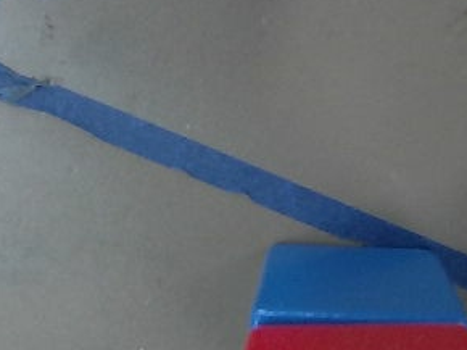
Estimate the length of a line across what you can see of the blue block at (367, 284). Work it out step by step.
Physical size ~ 4.7 cm
Opposite edges: (259, 286), (449, 283)
Size in pixels = sqrt((449 - 259)**2 + (286 - 283)**2) = 190 px
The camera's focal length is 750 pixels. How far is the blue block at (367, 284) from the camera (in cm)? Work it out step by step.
Distance = focal length * physical size / size in pixels = 750 * 4.7 / 190 = 18.6 cm
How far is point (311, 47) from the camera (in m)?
0.20
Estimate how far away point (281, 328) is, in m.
0.16
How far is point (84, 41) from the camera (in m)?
0.20
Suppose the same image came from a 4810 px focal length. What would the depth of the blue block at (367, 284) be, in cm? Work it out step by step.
Distance = focal length * physical size / size in pixels = 4810 * 4.7 / 190 = 119.0 cm
